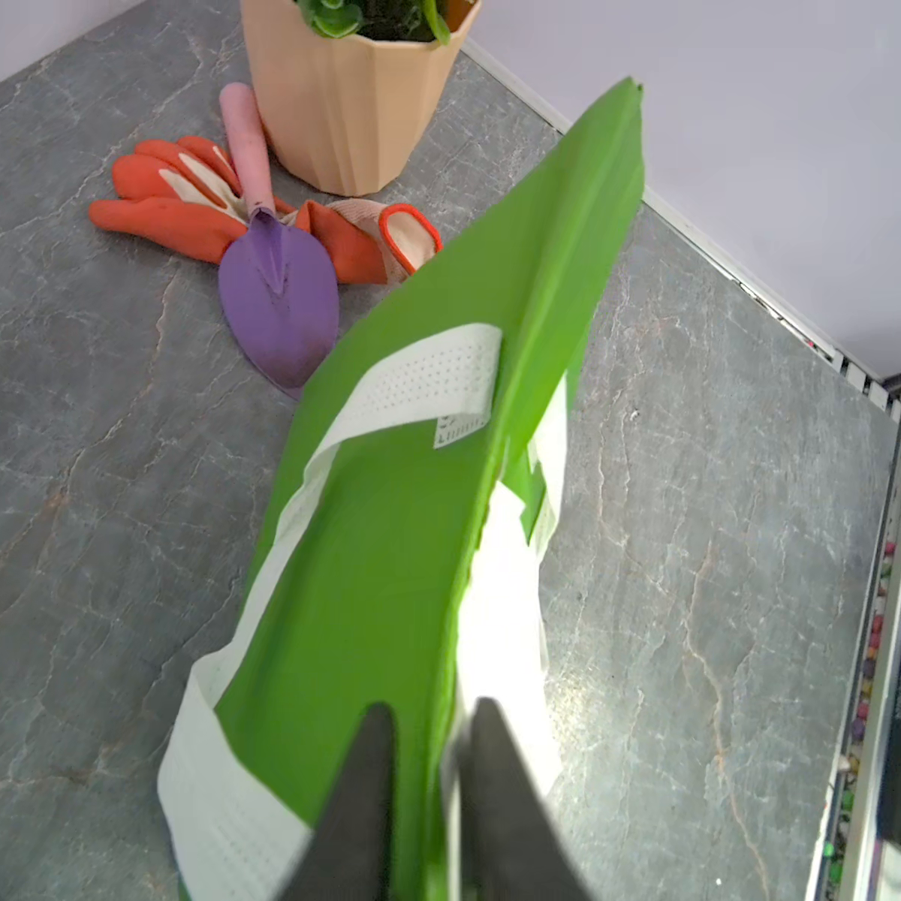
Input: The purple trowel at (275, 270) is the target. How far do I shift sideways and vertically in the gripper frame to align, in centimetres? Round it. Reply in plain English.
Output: To line the gripper up with the purple trowel at (275, 270) in its own frame, it should move 9cm left and 4cm up.
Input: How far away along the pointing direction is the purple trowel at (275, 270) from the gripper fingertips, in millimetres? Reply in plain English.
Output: Depth-wise, along the approach, the purple trowel at (275, 270) lies in front of the fingers by 258mm.
